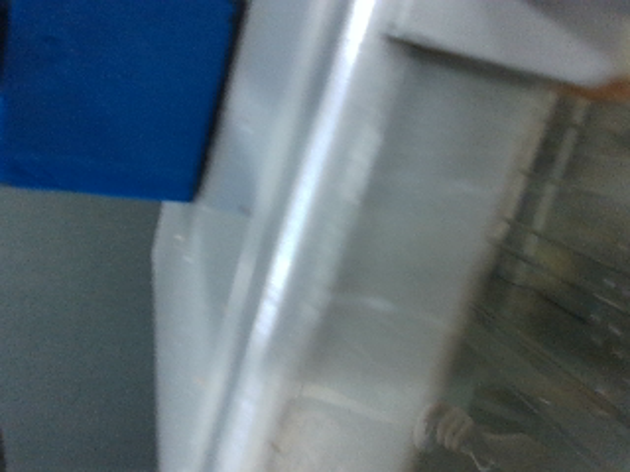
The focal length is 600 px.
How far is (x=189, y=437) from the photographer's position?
0.337 ft

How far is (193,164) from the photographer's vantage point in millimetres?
128

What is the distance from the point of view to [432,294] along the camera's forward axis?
0.228 feet

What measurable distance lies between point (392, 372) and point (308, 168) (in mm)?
26

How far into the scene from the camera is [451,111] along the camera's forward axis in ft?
0.208

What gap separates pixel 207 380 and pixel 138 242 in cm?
43.2

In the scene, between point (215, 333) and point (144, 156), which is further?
point (144, 156)

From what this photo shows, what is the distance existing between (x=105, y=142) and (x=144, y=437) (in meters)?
0.565

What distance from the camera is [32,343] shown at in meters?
0.518

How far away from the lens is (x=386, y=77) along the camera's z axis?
0.208ft

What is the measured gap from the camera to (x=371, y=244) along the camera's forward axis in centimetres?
6.7

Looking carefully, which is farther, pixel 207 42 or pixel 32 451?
pixel 32 451

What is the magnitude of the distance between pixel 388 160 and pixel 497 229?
0.016 m

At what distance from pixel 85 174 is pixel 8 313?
17.36 inches

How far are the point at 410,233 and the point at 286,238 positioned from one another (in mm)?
15

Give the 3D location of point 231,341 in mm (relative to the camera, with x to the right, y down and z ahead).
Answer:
(-14, 15, 87)

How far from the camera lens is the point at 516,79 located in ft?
0.210

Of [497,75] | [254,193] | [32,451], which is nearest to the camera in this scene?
[497,75]

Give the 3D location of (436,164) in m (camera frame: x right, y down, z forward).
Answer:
(0.012, -0.008, 0.065)

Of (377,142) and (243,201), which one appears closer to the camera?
(377,142)

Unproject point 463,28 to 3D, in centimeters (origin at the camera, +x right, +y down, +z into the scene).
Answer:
(1.4, -2.1, 6.0)

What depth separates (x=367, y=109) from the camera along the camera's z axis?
0.065m

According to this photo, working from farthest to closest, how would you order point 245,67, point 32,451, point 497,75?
1. point 32,451
2. point 245,67
3. point 497,75
